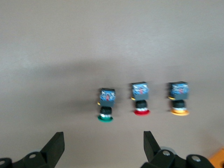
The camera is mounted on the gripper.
how about the red-capped button at column 140, row 98, up or down from the tool axis in the gripper cam? Tell me briefly.

Needs to go up.

Which direction and how far sideways to align the fingertips with the red-capped button at column 140, row 98? Tell me briefly.

0.076 meters to the right, approximately.

what's the side-to-side gap from the fingers to the yellow-capped button at column 179, row 98
Tell me briefly.

Probably 0.165 meters to the right.

